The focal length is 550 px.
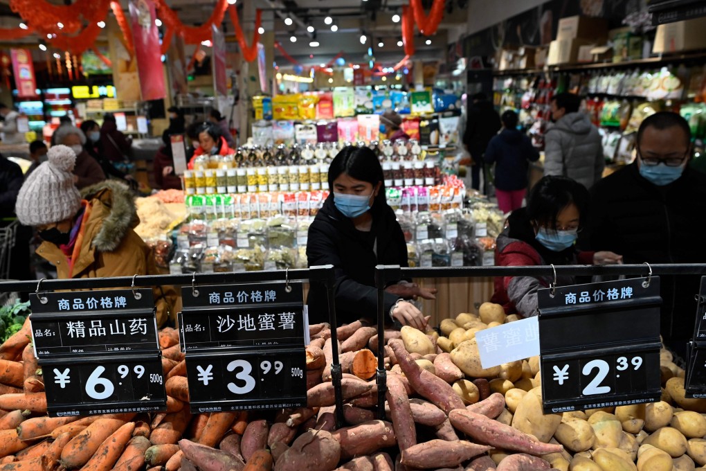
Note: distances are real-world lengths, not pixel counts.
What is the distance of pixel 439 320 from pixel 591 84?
5.41 meters

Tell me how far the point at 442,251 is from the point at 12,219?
3.97 metres

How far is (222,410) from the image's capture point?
56.3 inches

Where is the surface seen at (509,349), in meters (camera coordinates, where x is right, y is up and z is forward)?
(0.38, -0.28, 1.34)

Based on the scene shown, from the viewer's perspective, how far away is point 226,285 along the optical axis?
135 cm

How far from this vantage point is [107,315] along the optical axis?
136cm

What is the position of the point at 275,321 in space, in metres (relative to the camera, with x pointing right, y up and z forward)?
(-0.19, -0.21, 1.36)

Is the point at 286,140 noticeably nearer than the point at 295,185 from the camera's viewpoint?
No

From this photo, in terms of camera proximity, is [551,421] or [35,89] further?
[35,89]

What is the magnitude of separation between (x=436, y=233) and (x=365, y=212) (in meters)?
1.53

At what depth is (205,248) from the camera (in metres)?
3.91

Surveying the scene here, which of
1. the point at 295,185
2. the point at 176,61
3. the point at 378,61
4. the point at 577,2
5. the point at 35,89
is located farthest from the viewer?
the point at 378,61

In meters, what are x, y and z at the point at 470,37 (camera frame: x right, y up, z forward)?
(3.61, 6.08, 16.91)

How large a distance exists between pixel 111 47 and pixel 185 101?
1978 mm

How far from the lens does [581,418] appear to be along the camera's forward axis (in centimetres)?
155

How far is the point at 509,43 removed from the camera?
40.7 ft

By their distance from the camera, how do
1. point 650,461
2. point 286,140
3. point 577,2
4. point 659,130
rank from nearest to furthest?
point 650,461 < point 659,130 < point 286,140 < point 577,2

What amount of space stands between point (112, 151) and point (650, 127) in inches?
387

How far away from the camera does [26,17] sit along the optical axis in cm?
586

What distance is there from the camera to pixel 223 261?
378 cm

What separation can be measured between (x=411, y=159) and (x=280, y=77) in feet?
48.7

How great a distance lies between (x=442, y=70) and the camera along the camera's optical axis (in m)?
21.2

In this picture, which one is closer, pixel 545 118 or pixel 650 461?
pixel 650 461
